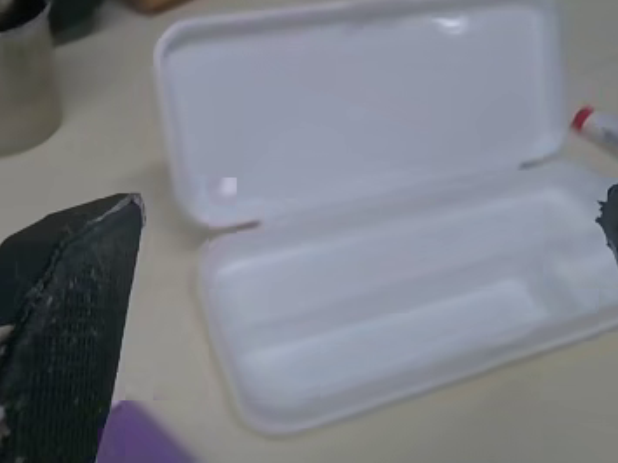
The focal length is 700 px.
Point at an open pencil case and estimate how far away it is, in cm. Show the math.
Location: (373, 221)
Endpoints: (346, 3), (439, 385)
Size in the image = √((439 − 346)² + (385 − 3)²) = 393 px
Actual size ≈ 16.8 cm
Depth = focal length × actual size / size in the image = 700 × 16.8 / 393 = 29.9 cm
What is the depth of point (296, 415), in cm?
24.4
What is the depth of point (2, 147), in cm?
36.3
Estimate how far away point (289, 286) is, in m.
0.294
